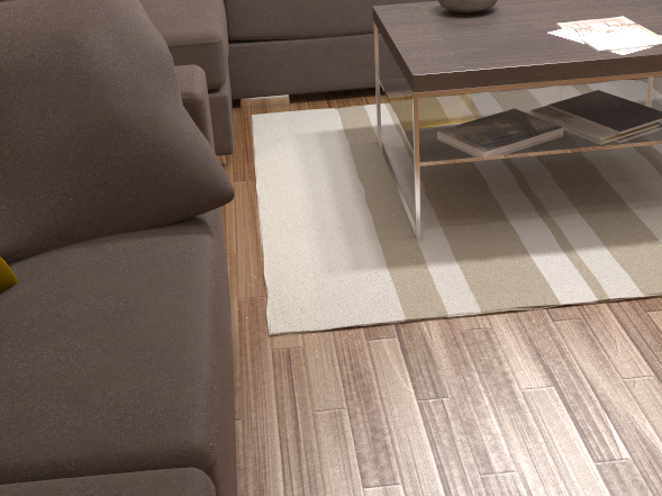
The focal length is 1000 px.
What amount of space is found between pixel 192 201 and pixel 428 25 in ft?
5.19

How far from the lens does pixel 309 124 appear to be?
4.19 m

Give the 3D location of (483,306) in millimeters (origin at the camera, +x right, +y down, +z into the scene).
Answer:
(430, 163, 2826)

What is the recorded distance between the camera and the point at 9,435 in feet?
5.02

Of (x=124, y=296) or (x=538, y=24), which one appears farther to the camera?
(x=538, y=24)

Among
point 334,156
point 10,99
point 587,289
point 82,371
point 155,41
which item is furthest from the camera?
point 334,156

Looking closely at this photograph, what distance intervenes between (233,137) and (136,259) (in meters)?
2.16

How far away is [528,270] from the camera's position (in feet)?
9.83

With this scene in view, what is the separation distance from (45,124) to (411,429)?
109 centimetres

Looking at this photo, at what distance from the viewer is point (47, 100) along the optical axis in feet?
6.70

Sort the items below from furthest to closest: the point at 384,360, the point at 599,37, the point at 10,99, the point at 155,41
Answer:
1. the point at 599,37
2. the point at 384,360
3. the point at 155,41
4. the point at 10,99

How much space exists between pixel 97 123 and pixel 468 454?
1.10 metres

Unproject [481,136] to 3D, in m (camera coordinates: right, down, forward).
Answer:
(0.49, -0.36, 3.21)

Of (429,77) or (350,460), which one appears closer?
(350,460)

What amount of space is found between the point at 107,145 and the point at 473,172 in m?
1.87

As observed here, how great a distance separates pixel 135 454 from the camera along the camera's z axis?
1494 millimetres

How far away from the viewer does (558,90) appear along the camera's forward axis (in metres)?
3.61

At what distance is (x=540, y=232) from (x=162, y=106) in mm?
1487

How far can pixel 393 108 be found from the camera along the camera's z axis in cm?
353

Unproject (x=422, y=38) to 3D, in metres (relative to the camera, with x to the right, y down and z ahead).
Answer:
(0.30, -0.69, 3.28)

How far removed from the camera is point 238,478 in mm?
2260

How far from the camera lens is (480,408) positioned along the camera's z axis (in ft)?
7.99

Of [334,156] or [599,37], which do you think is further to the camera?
[334,156]
